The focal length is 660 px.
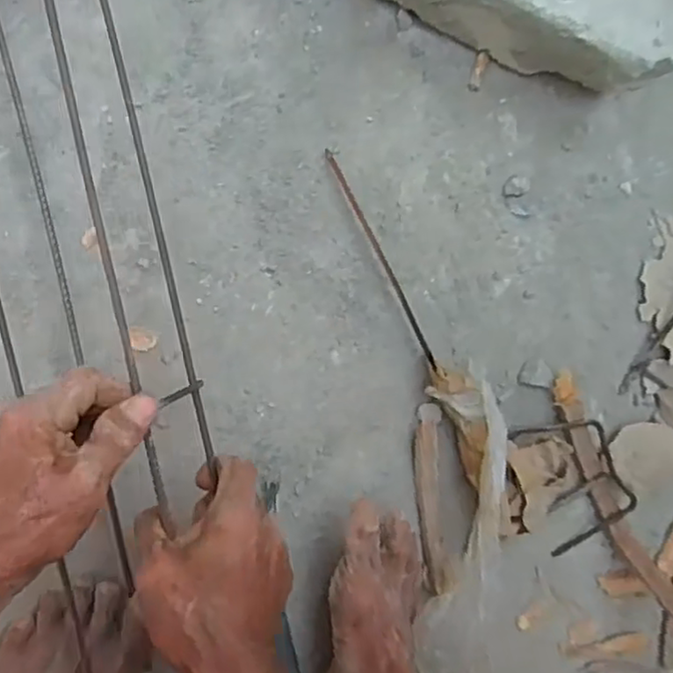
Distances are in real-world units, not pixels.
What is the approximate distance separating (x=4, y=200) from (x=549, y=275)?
43.3cm

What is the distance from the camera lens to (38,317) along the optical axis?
17.70 inches

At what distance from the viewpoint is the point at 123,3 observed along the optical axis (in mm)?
448

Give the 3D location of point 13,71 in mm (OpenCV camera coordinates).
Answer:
(-225, -186, 415)

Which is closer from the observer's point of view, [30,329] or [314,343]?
[30,329]

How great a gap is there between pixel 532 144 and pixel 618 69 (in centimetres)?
8.1

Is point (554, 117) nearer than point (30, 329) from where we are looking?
No

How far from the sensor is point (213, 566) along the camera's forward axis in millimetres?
339

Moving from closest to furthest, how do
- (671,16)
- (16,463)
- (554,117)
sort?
(16,463)
(671,16)
(554,117)

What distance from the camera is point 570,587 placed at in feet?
1.975

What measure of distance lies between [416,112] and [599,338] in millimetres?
240

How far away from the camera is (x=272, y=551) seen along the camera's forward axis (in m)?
0.369

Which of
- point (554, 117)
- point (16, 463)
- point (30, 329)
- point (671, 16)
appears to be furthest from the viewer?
point (554, 117)

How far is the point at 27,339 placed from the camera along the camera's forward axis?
0.447 meters

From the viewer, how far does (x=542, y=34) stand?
19.10 inches

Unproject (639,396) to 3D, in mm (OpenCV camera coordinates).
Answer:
(243, 47, 606)

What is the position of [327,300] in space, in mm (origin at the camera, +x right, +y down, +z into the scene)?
(-11, -30, 515)

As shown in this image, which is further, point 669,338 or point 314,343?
point 669,338

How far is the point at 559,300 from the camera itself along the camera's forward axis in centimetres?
58.1

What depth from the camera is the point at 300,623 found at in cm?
52.0

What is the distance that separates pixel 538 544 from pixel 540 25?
39.9 centimetres

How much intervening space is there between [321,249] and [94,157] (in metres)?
0.185

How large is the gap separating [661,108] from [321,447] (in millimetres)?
408
